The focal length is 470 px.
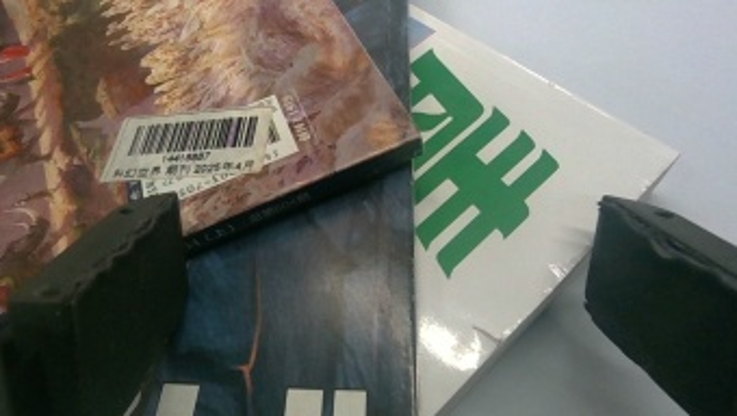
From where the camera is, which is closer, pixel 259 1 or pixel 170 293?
pixel 170 293

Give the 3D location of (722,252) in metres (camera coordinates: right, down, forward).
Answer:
(0.050, 0.006, 0.068)

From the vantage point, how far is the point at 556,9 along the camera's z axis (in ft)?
0.545

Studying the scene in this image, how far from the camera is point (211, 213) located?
9.8 cm

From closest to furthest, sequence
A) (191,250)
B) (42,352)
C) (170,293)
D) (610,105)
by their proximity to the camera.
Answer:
1. (42,352)
2. (170,293)
3. (191,250)
4. (610,105)

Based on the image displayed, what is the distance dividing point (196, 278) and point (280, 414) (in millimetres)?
34

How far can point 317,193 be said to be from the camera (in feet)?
0.337

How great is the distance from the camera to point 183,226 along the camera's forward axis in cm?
9.7

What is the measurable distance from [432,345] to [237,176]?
0.054 metres

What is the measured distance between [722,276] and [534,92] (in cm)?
7.5

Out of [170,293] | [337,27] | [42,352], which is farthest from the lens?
[337,27]

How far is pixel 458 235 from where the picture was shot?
0.351 feet

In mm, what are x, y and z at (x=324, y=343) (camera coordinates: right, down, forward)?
(-9, 26, 90)

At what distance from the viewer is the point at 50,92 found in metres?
0.125

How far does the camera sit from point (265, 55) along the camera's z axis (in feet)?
0.396

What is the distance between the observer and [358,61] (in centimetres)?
11.5

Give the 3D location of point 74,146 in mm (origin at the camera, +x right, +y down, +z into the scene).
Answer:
(-73, -15, 113)

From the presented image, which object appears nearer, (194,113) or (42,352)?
(42,352)

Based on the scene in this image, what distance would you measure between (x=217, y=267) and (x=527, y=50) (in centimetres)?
12.2

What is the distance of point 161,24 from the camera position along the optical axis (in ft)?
0.439

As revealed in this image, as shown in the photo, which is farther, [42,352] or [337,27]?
[337,27]

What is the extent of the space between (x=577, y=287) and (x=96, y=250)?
0.335 feet
